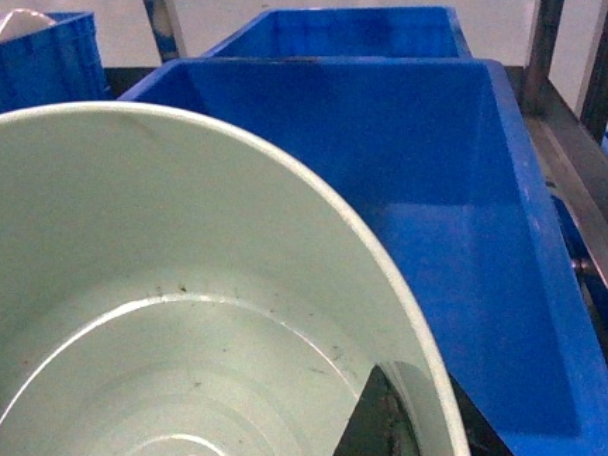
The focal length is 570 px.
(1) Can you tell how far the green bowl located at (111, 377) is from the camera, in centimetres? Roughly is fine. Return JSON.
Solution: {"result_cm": 12}
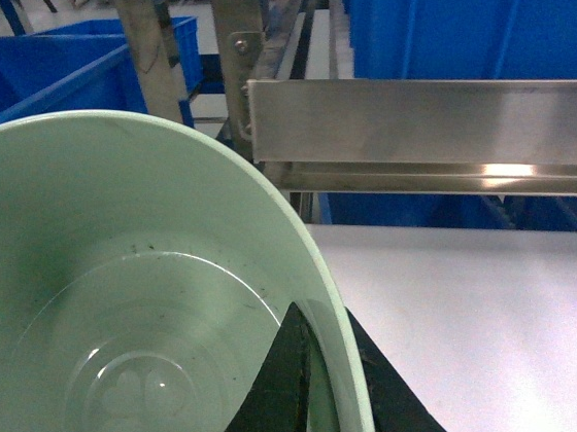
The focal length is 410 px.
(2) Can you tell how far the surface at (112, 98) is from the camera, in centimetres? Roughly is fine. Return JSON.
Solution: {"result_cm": 64}
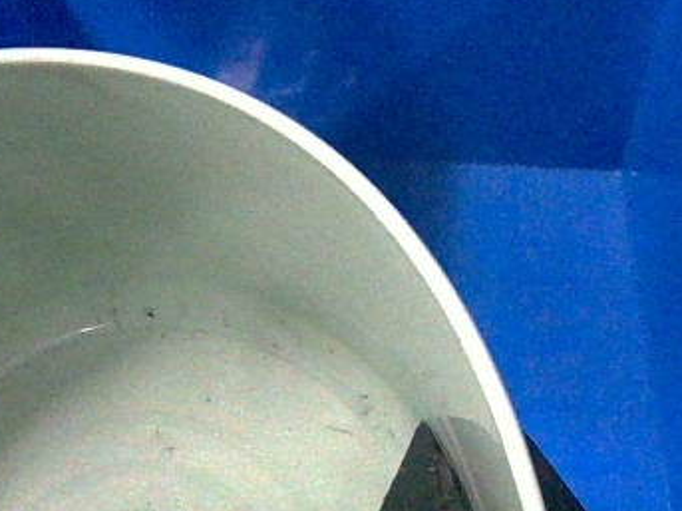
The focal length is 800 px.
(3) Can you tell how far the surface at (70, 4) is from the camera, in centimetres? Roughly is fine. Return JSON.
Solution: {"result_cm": 42}
